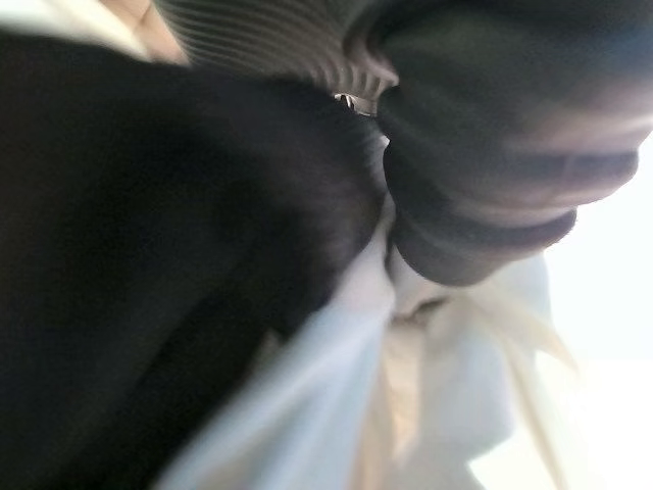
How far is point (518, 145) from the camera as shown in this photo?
7.1 cm

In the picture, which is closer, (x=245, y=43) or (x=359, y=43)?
(x=359, y=43)

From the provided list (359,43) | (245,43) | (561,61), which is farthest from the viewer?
(245,43)

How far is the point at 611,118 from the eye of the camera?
2.47 inches

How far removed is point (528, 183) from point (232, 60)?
0.382ft

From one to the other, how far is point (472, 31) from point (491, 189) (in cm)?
3.6

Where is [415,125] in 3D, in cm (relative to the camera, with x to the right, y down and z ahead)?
(2.1, -3.5, 8.1)

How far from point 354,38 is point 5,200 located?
0.307ft

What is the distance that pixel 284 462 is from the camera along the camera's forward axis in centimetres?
7.6

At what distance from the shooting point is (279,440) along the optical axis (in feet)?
0.252

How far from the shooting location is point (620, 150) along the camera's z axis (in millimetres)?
69

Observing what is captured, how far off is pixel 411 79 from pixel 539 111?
2.8 centimetres

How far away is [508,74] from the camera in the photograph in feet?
0.201

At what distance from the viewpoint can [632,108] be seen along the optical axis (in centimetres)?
6.1

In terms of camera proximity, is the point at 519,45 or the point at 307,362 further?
the point at 307,362

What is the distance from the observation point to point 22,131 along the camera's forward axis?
80mm

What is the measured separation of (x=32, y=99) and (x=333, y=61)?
89 millimetres

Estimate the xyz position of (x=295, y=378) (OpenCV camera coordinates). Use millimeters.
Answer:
(-10, 29, 80)

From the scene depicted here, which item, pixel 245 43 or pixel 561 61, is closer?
pixel 561 61

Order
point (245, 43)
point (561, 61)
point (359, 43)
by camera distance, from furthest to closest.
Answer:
point (245, 43) → point (359, 43) → point (561, 61)

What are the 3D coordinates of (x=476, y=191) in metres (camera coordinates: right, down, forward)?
(0.037, -0.019, 0.083)

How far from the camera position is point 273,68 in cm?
12.5

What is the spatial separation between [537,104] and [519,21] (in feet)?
0.050
